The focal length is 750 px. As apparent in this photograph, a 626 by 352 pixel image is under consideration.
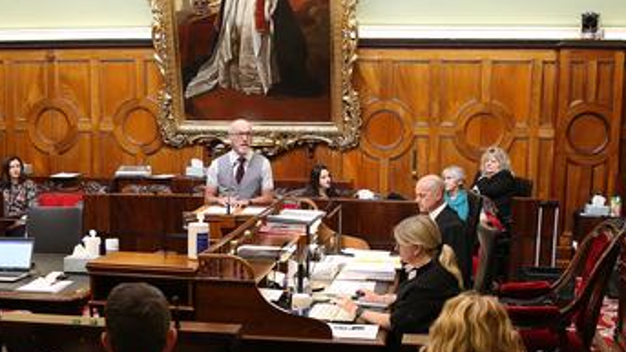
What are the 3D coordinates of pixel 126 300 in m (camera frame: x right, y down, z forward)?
(-0.55, 0.37, 2.25)

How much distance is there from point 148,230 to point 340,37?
3018 mm

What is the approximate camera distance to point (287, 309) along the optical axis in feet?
13.2

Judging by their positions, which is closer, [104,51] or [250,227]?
[250,227]

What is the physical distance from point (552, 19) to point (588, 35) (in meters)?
0.49

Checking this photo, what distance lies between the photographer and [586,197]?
27.8 ft

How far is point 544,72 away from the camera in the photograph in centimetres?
856

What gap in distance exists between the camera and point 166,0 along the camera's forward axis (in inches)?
342

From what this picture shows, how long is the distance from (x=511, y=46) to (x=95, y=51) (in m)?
5.04

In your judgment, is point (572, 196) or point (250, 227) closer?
point (250, 227)

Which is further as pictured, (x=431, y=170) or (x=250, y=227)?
(x=431, y=170)

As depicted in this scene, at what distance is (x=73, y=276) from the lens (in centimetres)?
500

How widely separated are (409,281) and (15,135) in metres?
7.43

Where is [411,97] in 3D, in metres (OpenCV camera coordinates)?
(1.16, -0.92, 8.89)

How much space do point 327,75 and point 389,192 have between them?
1547mm

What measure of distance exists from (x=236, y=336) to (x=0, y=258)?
2531 millimetres

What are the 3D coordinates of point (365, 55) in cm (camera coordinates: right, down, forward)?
(63, -142, 890)

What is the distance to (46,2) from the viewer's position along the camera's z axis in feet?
31.7

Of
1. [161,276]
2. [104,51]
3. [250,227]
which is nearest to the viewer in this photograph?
[161,276]

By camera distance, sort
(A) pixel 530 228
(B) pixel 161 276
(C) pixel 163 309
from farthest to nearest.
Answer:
(A) pixel 530 228, (B) pixel 161 276, (C) pixel 163 309

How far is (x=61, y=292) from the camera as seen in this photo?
4.56 m

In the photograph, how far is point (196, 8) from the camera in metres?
8.71

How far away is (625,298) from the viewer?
202 inches
